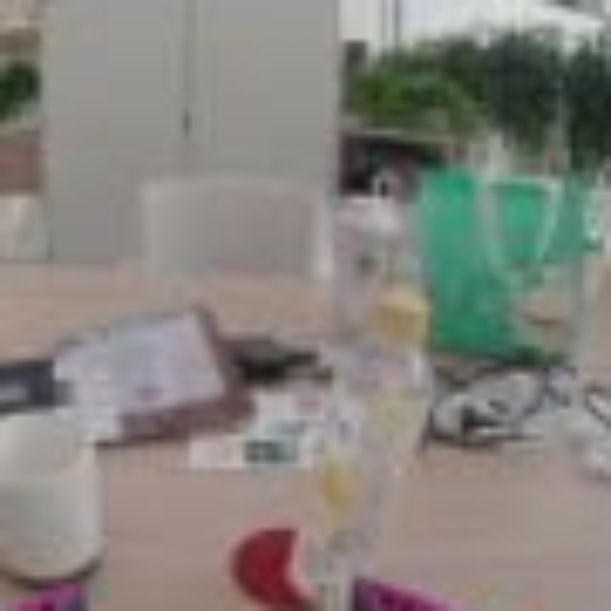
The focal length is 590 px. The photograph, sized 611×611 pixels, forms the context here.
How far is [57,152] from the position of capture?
2927 millimetres

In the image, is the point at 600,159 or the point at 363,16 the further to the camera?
the point at 363,16

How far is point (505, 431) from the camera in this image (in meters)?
0.620

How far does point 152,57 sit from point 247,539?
9.547 ft

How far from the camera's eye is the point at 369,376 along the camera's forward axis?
312 millimetres

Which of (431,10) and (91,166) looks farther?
(431,10)

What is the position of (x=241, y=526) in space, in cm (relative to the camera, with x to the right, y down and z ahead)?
(-5.0, 18.0, 46.3)

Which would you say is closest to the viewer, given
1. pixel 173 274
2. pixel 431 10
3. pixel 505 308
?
pixel 505 308

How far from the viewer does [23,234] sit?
3602 millimetres

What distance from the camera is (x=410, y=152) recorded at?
10.732ft

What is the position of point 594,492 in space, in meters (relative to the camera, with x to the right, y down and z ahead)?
(0.306, 0.181, 0.541)

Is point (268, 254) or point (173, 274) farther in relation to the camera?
point (268, 254)

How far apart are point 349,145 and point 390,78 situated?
0.460 m

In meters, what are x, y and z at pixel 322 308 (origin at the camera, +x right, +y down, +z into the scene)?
(0.029, 0.005, 0.975)

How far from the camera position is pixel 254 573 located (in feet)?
1.349

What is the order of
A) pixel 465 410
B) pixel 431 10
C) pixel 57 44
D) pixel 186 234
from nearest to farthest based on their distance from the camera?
pixel 465 410 < pixel 186 234 < pixel 57 44 < pixel 431 10

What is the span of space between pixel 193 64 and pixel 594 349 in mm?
2584

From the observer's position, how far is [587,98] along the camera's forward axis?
3536mm

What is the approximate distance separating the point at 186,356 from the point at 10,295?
449mm

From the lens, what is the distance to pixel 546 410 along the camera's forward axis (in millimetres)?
678

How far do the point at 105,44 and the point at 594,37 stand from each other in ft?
9.966

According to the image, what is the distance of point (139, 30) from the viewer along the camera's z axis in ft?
9.133

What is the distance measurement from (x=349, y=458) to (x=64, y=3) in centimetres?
316.1
